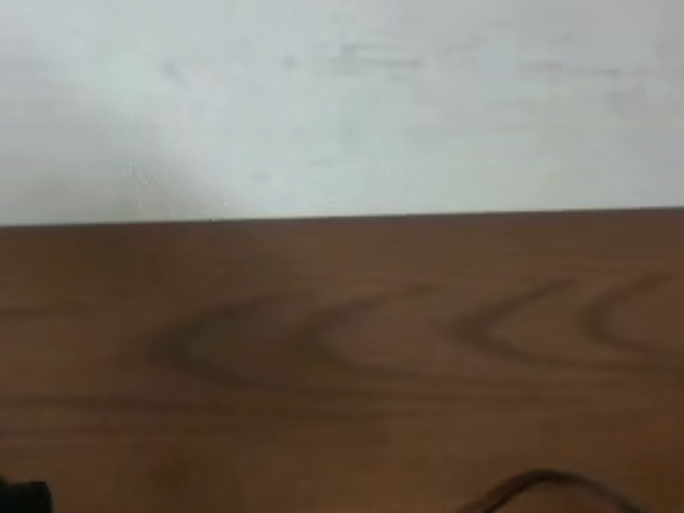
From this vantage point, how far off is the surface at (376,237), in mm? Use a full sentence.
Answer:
Looking through the camera, the surface at (376,237) is about 578 millimetres away.
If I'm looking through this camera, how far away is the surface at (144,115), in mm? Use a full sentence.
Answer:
Seen from the camera, the surface at (144,115) lies at a depth of 487 millimetres.
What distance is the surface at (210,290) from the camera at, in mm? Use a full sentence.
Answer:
The surface at (210,290) is at a depth of 534 millimetres.
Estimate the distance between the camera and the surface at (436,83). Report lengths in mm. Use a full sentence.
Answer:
The surface at (436,83) is at a depth of 495 millimetres.
